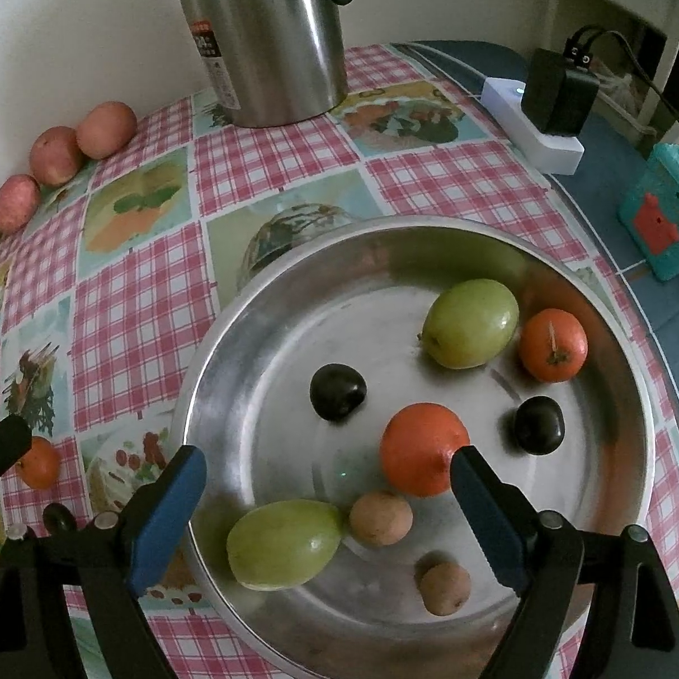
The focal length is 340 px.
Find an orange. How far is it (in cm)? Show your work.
Pixel: (421, 438)
Endpoints: (402, 492), (441, 405)
Size in the image = √((441 − 402)² + (492 − 405)²) = 95 px
Actual size ≈ 3.9 cm
Distance from the camera = focal length × actual size / size in the image = 340 × 3.9 / 95 = 14.0 cm
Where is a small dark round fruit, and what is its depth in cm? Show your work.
Pixel: (338, 387)
Endpoints: (315, 410), (355, 370)
Size in the image = √((355 − 315)² + (410 − 370)²) = 57 px
Actual size ≈ 2.7 cm
Distance from the camera = focal length × actual size / size in the image = 340 × 2.7 / 57 = 16.1 cm
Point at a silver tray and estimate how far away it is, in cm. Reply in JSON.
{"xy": [350, 297], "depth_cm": 18.2}
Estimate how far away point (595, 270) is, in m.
0.18
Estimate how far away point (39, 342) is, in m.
0.22
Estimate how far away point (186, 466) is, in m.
0.10
